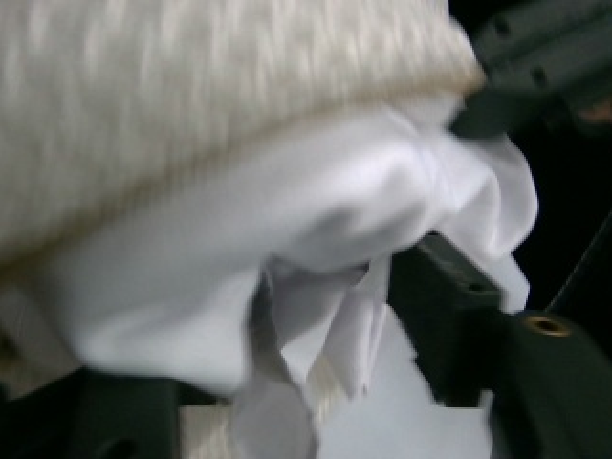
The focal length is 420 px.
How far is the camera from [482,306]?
71 millimetres

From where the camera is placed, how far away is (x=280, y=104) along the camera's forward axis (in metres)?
0.061

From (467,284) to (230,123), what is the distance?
49 millimetres

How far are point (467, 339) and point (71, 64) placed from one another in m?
0.074

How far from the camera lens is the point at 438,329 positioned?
0.254 feet

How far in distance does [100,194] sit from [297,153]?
2.8 centimetres

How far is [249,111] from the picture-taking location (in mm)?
60

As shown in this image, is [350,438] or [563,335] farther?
[350,438]

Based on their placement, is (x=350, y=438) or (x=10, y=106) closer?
(x=10, y=106)

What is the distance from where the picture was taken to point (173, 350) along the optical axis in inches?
2.46

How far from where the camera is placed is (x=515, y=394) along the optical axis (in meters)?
0.059

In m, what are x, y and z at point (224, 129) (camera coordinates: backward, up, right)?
(-0.059, 0.014, -0.012)

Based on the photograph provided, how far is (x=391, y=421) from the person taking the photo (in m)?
0.194

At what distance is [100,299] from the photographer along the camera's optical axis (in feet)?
0.187

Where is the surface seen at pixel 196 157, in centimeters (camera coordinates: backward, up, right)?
(-5.8, 1.0, -1.6)

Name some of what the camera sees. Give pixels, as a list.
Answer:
- white cloth [255, 240]
- mesh bag [113, 96]

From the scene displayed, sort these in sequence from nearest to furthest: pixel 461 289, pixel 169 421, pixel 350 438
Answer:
pixel 169 421, pixel 461 289, pixel 350 438

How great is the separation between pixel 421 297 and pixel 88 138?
65 mm
